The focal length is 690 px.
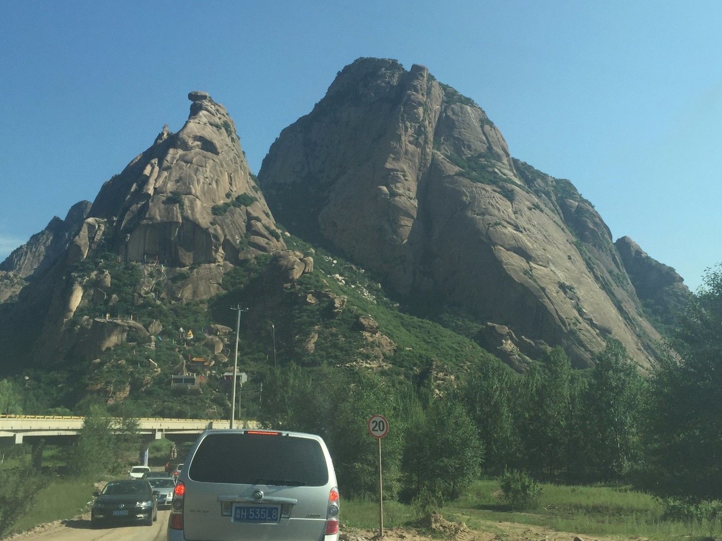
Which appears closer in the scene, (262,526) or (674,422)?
(262,526)

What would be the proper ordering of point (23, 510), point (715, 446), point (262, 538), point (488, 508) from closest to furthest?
point (262, 538) → point (715, 446) → point (23, 510) → point (488, 508)

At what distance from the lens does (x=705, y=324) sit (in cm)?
1519

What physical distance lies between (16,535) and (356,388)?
18175mm

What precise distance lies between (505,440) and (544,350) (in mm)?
24250

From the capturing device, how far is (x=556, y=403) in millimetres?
52279

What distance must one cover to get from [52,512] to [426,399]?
36.7m

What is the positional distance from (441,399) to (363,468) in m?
23.0

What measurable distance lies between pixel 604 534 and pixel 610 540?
1.75 metres

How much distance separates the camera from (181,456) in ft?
247

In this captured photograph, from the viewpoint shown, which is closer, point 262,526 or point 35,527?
point 262,526

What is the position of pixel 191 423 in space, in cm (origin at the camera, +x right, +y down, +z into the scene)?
(-1769, 1602, 7320)

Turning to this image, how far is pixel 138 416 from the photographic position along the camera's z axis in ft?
233

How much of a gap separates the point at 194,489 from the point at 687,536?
1410 cm

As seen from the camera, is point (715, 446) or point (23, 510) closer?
point (715, 446)

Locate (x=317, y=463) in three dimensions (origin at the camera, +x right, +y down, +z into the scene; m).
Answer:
(-0.56, 2.50, 9.00)

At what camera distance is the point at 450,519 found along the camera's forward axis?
21724mm

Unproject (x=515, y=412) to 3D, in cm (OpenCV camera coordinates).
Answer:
(1283, 1176, 5675)

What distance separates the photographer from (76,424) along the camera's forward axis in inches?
2287

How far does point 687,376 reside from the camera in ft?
49.3

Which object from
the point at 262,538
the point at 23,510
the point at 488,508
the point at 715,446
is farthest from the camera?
the point at 488,508

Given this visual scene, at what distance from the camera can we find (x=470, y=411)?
5665cm

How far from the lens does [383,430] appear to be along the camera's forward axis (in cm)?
1689
